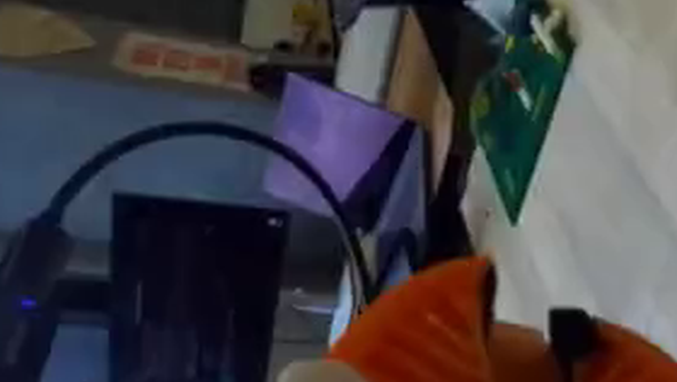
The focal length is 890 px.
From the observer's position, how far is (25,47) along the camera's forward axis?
306.4 cm

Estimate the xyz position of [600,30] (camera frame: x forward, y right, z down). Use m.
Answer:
(0.582, 0.175, -0.109)

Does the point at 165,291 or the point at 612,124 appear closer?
the point at 612,124

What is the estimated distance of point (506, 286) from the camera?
2.310 feet

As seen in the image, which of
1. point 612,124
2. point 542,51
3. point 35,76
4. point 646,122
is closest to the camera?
point 646,122

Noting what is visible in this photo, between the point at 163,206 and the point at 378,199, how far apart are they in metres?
0.467

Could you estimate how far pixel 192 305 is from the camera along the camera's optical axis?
6.541ft

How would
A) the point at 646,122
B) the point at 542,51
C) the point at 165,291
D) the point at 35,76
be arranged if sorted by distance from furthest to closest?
the point at 35,76
the point at 165,291
the point at 542,51
the point at 646,122

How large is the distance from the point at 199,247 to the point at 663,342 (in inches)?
61.56

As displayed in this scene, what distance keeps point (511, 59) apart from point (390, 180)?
90.1 cm

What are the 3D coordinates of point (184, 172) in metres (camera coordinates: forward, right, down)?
(3.088, -0.490, -0.056)

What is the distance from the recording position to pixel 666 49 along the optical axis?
483 millimetres

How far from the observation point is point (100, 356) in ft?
10.765

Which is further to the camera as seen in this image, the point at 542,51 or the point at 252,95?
the point at 252,95

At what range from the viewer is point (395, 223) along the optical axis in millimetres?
1606

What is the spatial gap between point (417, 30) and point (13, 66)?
65.81 inches

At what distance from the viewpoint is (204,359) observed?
6.731 feet

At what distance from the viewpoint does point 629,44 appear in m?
0.533

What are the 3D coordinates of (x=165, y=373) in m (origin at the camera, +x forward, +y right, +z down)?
(2.054, -0.373, 0.407)

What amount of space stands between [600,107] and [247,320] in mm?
1546

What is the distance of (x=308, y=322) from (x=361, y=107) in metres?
0.879

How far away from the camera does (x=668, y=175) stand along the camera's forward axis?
457 millimetres

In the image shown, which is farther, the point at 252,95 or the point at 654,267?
the point at 252,95
